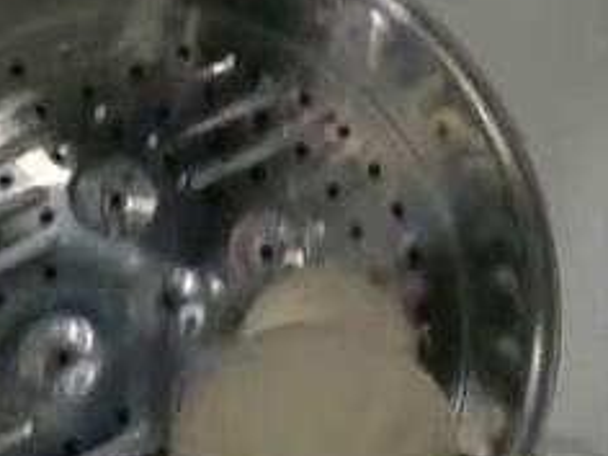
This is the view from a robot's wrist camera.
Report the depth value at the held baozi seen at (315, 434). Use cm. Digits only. 22.5
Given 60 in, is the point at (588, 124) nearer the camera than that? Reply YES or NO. YES
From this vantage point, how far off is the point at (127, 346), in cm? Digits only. 36.0
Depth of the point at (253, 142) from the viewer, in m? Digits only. 0.398
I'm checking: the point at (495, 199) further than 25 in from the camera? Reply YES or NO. NO
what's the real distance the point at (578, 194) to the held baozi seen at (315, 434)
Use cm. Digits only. 44.5
